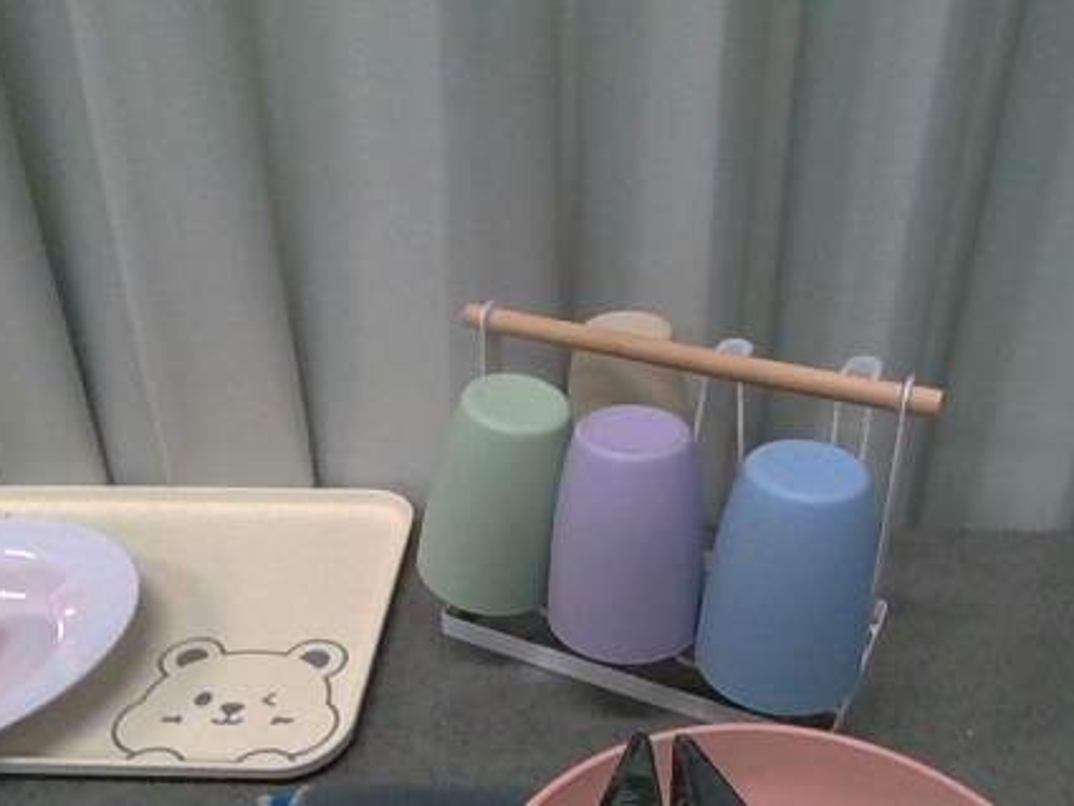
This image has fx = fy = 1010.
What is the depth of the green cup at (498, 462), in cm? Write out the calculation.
True size ≈ 12.2 cm
Edge pixels: (476, 611), (512, 374)
Size in pixels = √((512 − 476)² + (611 − 374)²) = 240 px
Distance from the camera = focal length × true size ÷ size in pixels = 1010 × 12.2 ÷ 240 = 51.3 cm
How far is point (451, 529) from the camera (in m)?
0.50
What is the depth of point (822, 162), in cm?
60.8
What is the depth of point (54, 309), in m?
0.65
